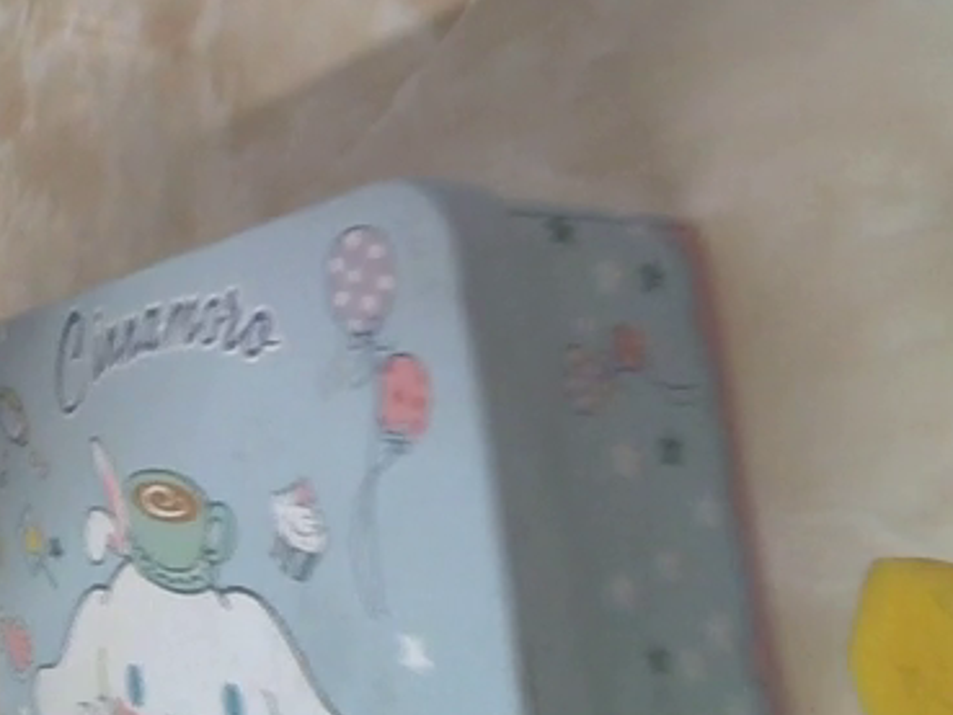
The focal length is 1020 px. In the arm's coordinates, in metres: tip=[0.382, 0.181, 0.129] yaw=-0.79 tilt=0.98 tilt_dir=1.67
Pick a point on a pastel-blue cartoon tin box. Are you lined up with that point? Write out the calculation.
Pastel-blue cartoon tin box: pixel (370, 551)
Where the gripper would land if lowered vertically: (890, 478)
Error right in the picture ~ -0.047 m
Error up in the picture ~ -0.007 m
Picture right, in the arm's axes = (cos(yaw), sin(yaw)) = (cos(-0.79), sin(-0.79)) = (0.704, -0.710)
Picture up, in the arm's axes = (-sin(yaw), cos(yaw)) = (0.710, 0.704)
Move = error right * picture right + error up * picture up = -0.047 * (0.704, -0.710) + (-0.007) * (0.710, 0.704) = (-0.038, 0.028) m
Target = tip + move = (0.382, 0.181) + (-0.038, 0.028) = (0.344, 0.209) m
Length of the move = sqrt((-0.038)**2 + 0.028**2) = 0.047 m
Lined up (within 0.02 m)? 0.047 >= 0.02, so no
